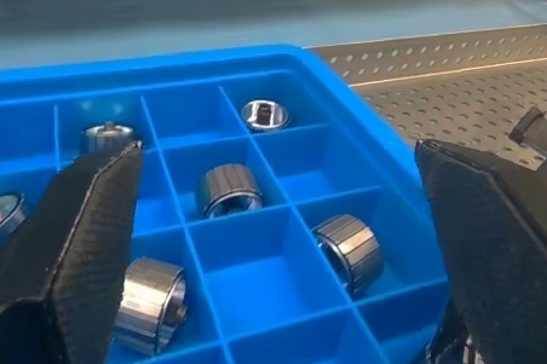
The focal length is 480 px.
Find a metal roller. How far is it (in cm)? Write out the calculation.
Position in the image: (347, 242)
Endpoints: (333, 217), (371, 281)
Span in pixels = sqrt((371 - 333)^2 + (281 - 217)^2) = 74 px
Actual span ≈ 3.3 cm
Depth = focal length * actual span / span in pixels = 480 * 3.3 / 74 = 21.4 cm
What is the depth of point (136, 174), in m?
0.099
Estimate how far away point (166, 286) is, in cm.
18.5
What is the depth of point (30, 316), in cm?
5.8
